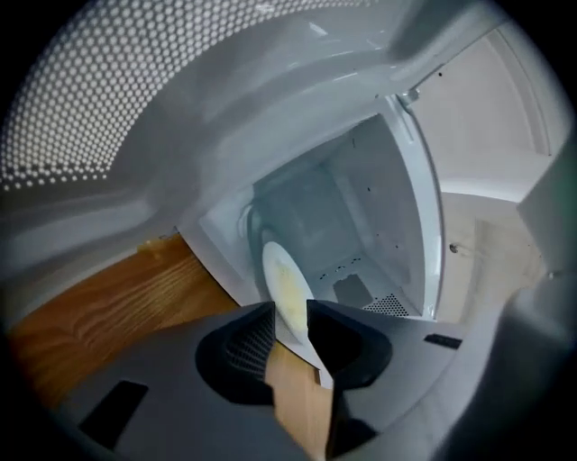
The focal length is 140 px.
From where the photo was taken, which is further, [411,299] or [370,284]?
[370,284]

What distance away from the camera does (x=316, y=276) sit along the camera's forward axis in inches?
15.62

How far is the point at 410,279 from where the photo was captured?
17.7 cm

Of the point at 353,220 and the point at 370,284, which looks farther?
the point at 353,220

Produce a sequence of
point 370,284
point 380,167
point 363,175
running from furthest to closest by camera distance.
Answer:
1. point 370,284
2. point 363,175
3. point 380,167

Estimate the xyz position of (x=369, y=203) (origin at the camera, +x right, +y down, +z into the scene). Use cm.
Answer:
(14.2, -5.3, 22.7)

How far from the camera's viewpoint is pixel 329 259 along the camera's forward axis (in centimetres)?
39.3

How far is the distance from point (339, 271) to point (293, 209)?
217 millimetres

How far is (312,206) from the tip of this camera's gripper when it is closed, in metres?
0.26

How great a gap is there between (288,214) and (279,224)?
32 mm

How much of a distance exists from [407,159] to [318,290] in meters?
0.34

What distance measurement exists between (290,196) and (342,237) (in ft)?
0.59

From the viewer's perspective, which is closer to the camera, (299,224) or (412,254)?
(412,254)

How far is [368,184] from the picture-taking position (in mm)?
186

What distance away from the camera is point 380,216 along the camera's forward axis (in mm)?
203

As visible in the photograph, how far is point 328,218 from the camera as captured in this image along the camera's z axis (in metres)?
0.35

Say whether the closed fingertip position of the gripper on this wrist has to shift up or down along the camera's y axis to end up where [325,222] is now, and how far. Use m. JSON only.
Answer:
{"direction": "up", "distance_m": 0.080}

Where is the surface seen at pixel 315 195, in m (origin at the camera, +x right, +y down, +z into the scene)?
(0.058, -0.091, 0.323)

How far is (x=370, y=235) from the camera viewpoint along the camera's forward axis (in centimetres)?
30.9

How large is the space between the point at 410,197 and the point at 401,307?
0.20m

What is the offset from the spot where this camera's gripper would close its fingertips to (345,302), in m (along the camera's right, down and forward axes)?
(0.114, 0.101, 0.164)

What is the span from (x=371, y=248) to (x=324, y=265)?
5.73 inches

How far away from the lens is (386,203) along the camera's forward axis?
0.542 ft

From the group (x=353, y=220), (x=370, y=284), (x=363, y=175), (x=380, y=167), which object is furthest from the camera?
(x=353, y=220)

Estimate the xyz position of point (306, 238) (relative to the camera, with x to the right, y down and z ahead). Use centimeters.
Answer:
(4.2, 1.4, 36.2)

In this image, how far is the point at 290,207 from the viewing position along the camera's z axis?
32.6 cm
